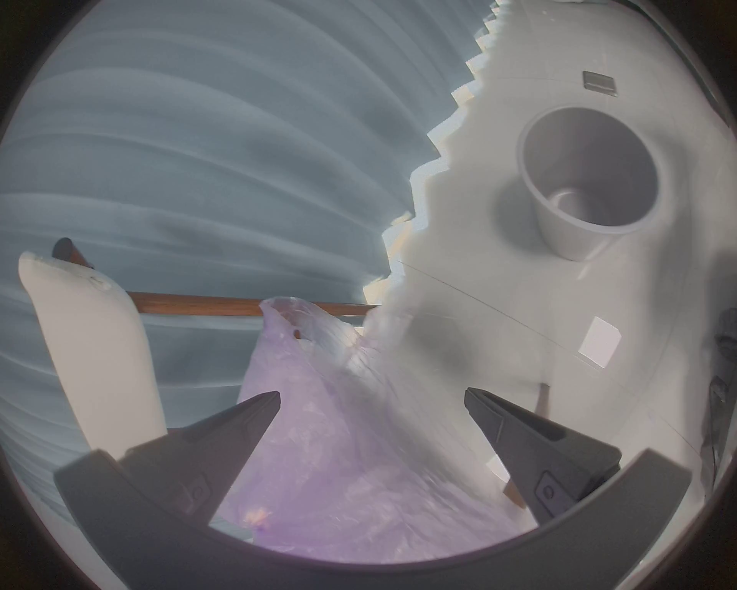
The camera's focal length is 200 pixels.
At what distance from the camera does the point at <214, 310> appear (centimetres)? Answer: Maybe 24.3 cm.
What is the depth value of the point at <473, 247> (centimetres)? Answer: I'd estimate 48.9 cm.
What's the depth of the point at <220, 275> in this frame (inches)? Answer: Somewhere near 14.6 in.
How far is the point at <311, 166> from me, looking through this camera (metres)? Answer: Approximately 0.373 m.
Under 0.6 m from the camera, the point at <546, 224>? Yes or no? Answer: yes
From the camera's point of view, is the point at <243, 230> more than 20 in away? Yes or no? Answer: no
